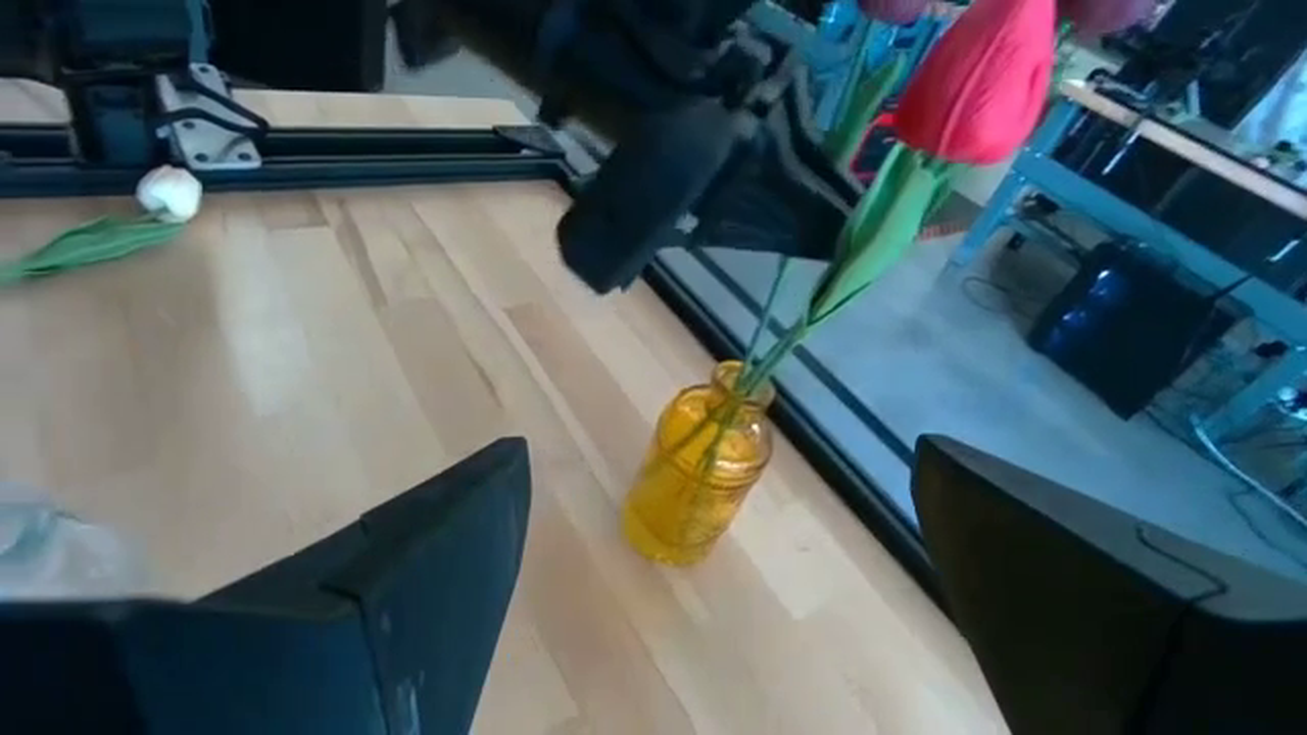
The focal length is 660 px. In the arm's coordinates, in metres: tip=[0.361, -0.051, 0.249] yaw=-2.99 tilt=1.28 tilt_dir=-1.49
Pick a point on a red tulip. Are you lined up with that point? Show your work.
Red tulip: pixel (977, 82)
Going straight down, the gripper lands: below the picture
Gap right in the picture ≈ 0.068 m
Gap up in the picture ≈ 0.115 m
Picture right, in the arm's axes = (cos(yaw), sin(yaw)) = (cos(-2.99), sin(-2.99)) = (-0.989, -0.151)
Picture up, in the arm's axes = (-sin(yaw), cos(yaw)) = (0.151, -0.989)
Move = gap right × picture right + gap up × picture up = 0.068 × (-0.989, -0.151) + 0.115 × (0.151, -0.989) = (-0.050, -0.124) m
Target = tip + move = (0.361, -0.051) + (-0.050, -0.124) = (0.311, -0.175) m
Length of the move = √((-0.050)² + (-0.124)²) = 0.134 m
Lined up (within 0.02 m)? 0.134 ≥ 0.02, so no
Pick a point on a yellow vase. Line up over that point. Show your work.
Yellow vase: pixel (695, 480)
Going straight down, the gripper lands: below the picture
Gap right in the picture ≈ 0.058 m
Gap up in the picture ≈ 0.169 m
Picture right, in the arm's axes = (cos(yaw), sin(yaw)) = (cos(-2.99), sin(-2.99)) = (-0.989, -0.151)
Picture up, in the arm's axes = (-sin(yaw), cos(yaw)) = (0.151, -0.989)
Move = gap right × picture right + gap up × picture up = 0.058 × (-0.989, -0.151) + 0.169 × (0.151, -0.989) = (-0.032, -0.176) m
Target = tip + move = (0.361, -0.051) + (-0.032, -0.176) = (0.329, -0.227) m
Length of the move = √((-0.032)² + (-0.176)²) = 0.179 m
Lined up to begin with (within 0.02 m)? 0.179 ≥ 0.02, so no
